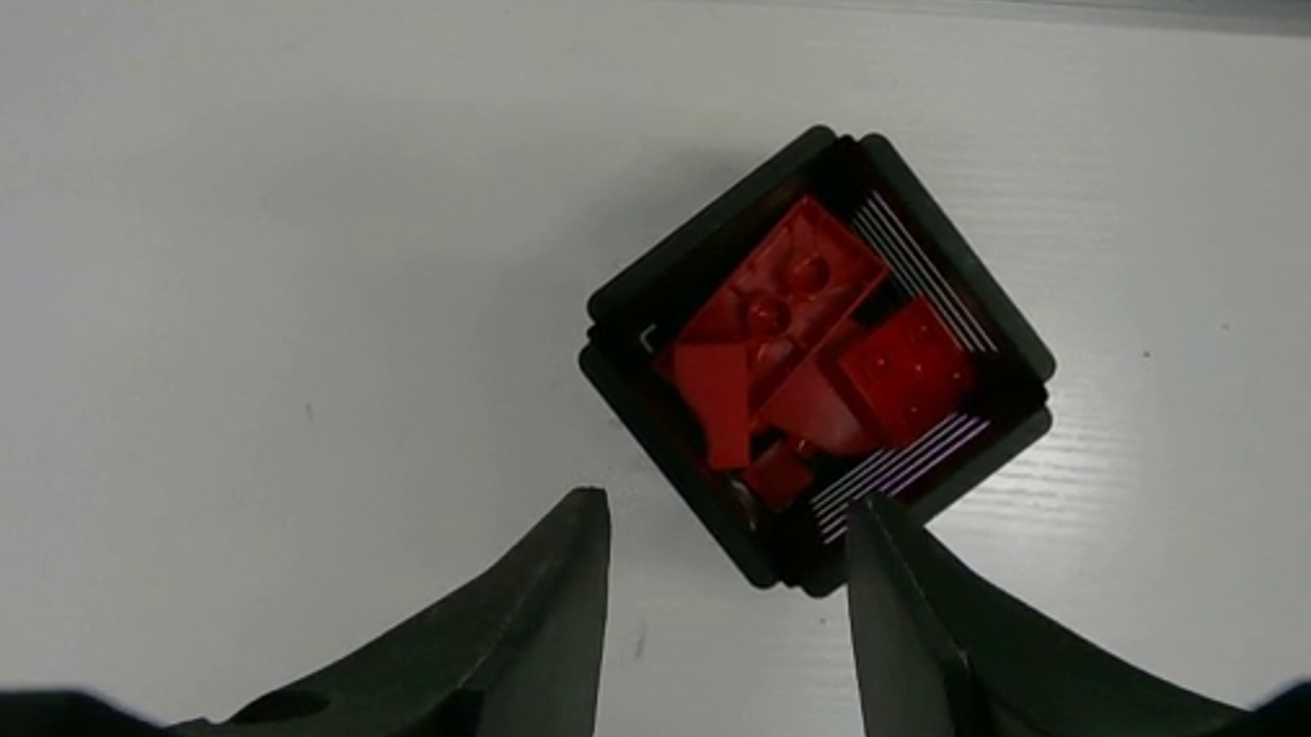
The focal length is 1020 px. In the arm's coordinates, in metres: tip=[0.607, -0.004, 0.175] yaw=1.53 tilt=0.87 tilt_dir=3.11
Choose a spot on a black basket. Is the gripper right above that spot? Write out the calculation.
Black basket: pixel (862, 182)
Going straight down, the gripper lands at: (739, 452)
Error right in the image ≈ 0.030 m
Error up in the image ≈ 0.066 m
Image right, in the arm's axes = (cos(yaw), sin(yaw)) = (cos(1.53), sin(1.53)) = (0.041, 0.999)
Image up, in the arm's axes = (-sin(yaw), cos(yaw)) = (-0.999, 0.041)
Move = error right × image right + error up × image up = 0.030 × (0.041, 0.999) + 0.066 × (-0.999, 0.041) = (-0.065, 0.033) m
Goal = tip + move = (0.607, -0.004) + (-0.065, 0.033) = (0.542, 0.029) m
Length of the move = √((-0.065)² + 0.033²) = 0.073 m
Lined up (within 0.02 m)? 0.073 ≥ 0.02, so no
